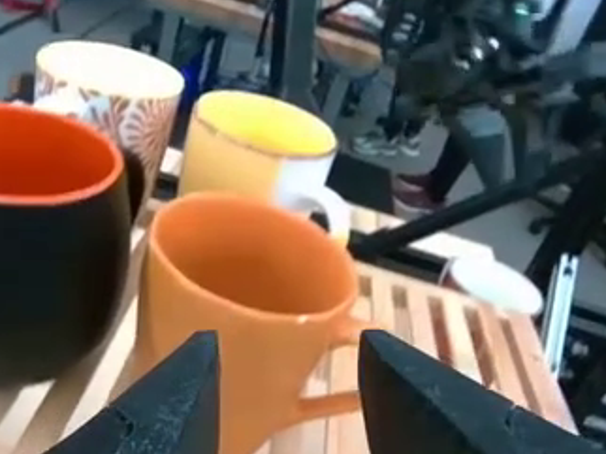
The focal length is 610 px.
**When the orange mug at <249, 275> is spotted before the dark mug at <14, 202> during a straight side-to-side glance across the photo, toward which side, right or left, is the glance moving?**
left

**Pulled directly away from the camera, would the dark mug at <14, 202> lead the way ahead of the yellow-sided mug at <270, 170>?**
no

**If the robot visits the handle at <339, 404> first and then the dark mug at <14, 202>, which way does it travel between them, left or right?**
left

